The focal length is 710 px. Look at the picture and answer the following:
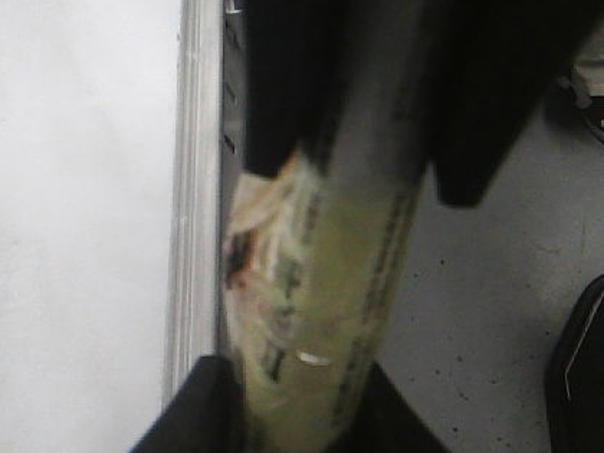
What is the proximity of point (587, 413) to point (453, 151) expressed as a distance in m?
0.908

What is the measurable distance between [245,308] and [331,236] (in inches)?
0.76

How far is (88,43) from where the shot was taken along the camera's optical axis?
265 millimetres

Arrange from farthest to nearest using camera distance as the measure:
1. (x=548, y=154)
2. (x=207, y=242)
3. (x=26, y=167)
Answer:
(x=548, y=154), (x=207, y=242), (x=26, y=167)

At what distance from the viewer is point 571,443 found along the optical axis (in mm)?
909

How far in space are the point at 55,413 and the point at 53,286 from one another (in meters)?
0.040

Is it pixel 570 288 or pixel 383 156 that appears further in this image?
pixel 570 288

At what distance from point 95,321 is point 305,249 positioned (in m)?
0.172

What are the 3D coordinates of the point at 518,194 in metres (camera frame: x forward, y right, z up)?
(1.114, 0.336, 0.050)

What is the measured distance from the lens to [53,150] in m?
0.245

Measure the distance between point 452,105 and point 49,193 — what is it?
0.641ft

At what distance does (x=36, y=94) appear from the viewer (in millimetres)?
247

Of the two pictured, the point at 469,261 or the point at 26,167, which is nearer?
the point at 26,167

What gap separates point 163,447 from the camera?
8.4 centimetres

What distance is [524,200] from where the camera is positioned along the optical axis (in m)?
1.110

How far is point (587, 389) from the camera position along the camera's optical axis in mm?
900

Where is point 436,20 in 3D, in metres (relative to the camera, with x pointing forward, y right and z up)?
(0.068, 0.013, 0.020)

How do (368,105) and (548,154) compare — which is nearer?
(368,105)

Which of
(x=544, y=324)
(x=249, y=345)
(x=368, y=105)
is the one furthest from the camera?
(x=544, y=324)

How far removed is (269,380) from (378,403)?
0.015m

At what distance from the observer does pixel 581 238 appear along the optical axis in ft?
3.515

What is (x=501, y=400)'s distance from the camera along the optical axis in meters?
1.019

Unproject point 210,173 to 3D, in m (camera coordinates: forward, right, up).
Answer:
(0.279, -0.036, 0.021)
